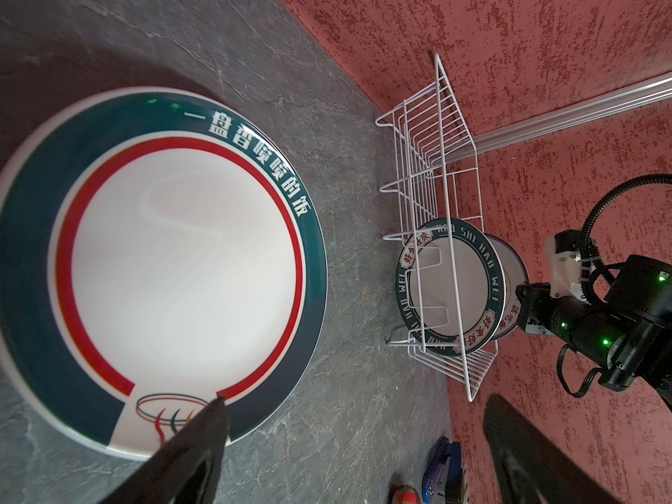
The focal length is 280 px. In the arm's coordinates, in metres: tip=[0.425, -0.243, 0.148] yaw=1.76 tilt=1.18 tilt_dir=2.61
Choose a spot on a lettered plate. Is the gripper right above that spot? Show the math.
Lettered plate: pixel (150, 254)
Going straight down, the gripper lands at: (161, 389)
Gap right in the picture: about -0.015 m
Gap up in the picture: about 0.069 m
Picture right, in the arm's axes = (cos(yaw), sin(yaw)) = (cos(1.76), sin(1.76)) = (-0.188, 0.982)
Picture up, in the arm's axes = (-sin(yaw), cos(yaw)) = (-0.982, -0.188)
Move = gap right * picture right + gap up * picture up = -0.015 * (-0.188, 0.982) + 0.069 * (-0.982, -0.188) = (-0.065, -0.028) m
Goal = tip + move = (0.425, -0.243) + (-0.065, -0.028) = (0.360, -0.271) m
Distance to move = sqrt((-0.065)^2 + (-0.028)^2) = 0.071 m
Lined up (within 0.02 m)? 0.071 >= 0.02, so no
